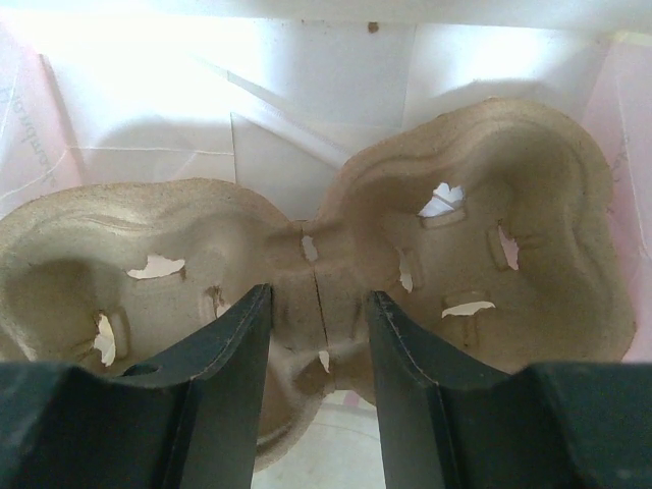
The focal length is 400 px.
(1) Estimate the depth separation of point (389, 111) relative to point (192, 357). [mm]
Solution: 80
(2) I need to know which of point (200, 369) and point (200, 223) is farther from the camera.
Solution: point (200, 223)
(3) Measure how far point (200, 369) and point (474, 79) are from each other. [mm]
Solution: 139
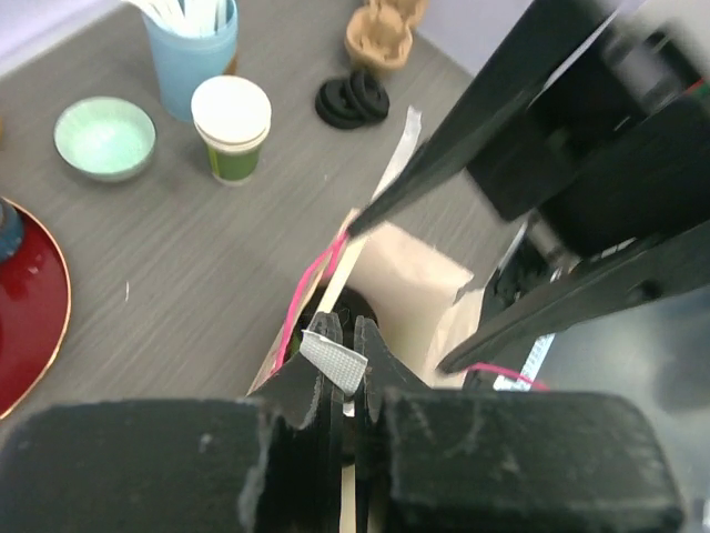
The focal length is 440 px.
(4) Estimate the depth separation of point (416, 83) relative to point (154, 109). [mm]
Solution: 147
(5) I need to know which of point (57, 68) and point (230, 389) is farther from the camera.
Solution: point (57, 68)
(6) Measure how far point (12, 144) and point (416, 83) are from each other. [mm]
Solution: 607
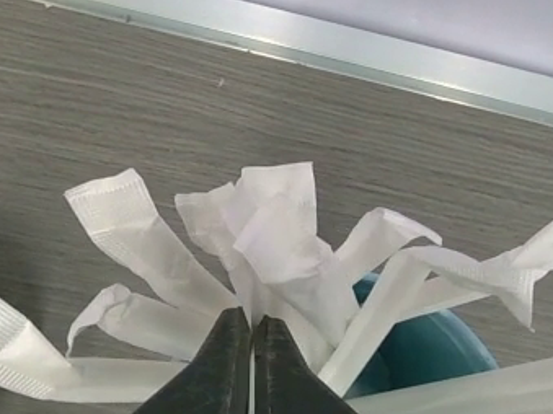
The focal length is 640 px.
(7) Estimate the depth separation of point (35, 85) relative to point (237, 225). [mm]
Solution: 208
(8) I need to know which of point (314, 131) and point (508, 282) is farther from the camera.
Solution: point (314, 131)
(9) Measure how far point (508, 282) and point (237, 64) are from each other. [mm]
Solution: 241
